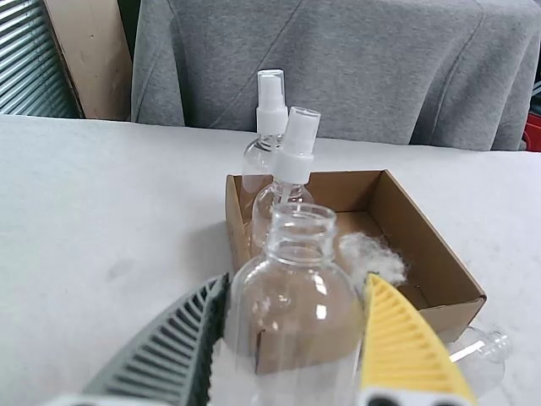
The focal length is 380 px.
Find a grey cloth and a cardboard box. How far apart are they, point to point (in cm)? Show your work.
Grey cloth: at (338, 68), depth ≈ 44.0 cm
Cardboard box: at (423, 245), depth ≈ 30.3 cm
Offset in the image plane ≈ 19.5 cm
Depth offset = 44.0 - 30.3 = 13.7 cm
Straight-line distance = √(offset in the image plane² + depth offset²) = √(19.5² + 13.7²) = 23.8 cm
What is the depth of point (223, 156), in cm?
44.9
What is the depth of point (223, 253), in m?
0.331
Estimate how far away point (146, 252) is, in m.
0.322
